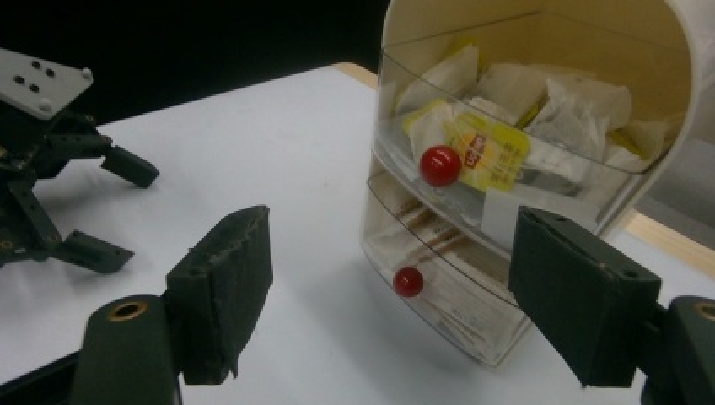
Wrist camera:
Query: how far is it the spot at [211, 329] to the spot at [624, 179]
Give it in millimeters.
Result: 133 mm
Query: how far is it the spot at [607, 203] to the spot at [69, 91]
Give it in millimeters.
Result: 293 mm
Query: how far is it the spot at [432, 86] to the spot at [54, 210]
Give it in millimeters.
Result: 321 mm
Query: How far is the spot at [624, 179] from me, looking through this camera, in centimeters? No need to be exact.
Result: 12 cm
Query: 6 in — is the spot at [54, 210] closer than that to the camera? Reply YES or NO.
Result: NO
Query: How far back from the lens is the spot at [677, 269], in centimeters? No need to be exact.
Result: 31 cm
